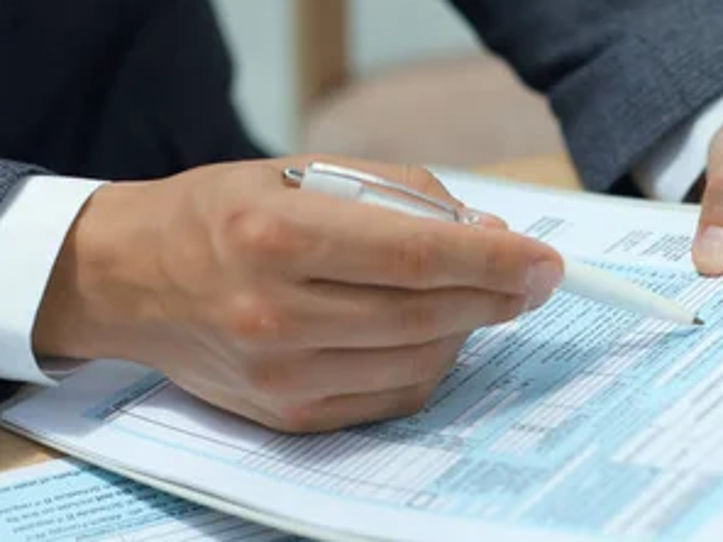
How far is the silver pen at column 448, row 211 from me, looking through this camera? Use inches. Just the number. 31.0
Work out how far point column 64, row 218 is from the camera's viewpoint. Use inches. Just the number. 32.6
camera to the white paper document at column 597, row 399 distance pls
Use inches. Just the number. 30.8
